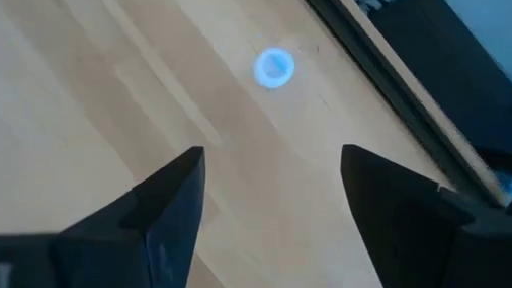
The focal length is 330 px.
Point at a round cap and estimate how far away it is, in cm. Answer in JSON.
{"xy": [275, 67], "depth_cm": 26.2}
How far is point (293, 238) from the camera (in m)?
0.324
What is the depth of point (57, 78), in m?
0.331
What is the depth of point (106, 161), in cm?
32.9
